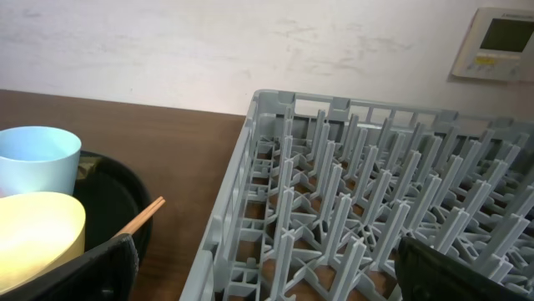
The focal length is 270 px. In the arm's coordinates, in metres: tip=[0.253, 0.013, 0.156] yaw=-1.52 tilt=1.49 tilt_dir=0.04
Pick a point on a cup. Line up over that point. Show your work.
Cup: pixel (39, 149)
Going straight down, the gripper lands: below the picture
Gap right in the picture ≈ -0.251 m
Gap up in the picture ≈ 0.198 m
Picture right, in the arm's axes = (cos(yaw), sin(yaw)) = (cos(-1.52), sin(-1.52)) = (0.051, -0.999)
Picture up, in the arm's axes = (-sin(yaw), cos(yaw)) = (0.999, 0.051)
Move = gap right × picture right + gap up × picture up = -0.251 × (0.051, -0.999) + 0.198 × (0.999, 0.051) = (0.185, 0.261) m
Goal = tip + move = (0.253, 0.013) + (0.185, 0.261) = (0.438, 0.274) m
Length of the move = √(0.185² + 0.261²) = 0.320 m
Lined up to begin with (within 0.02 m)? 0.320 ≥ 0.02, so no
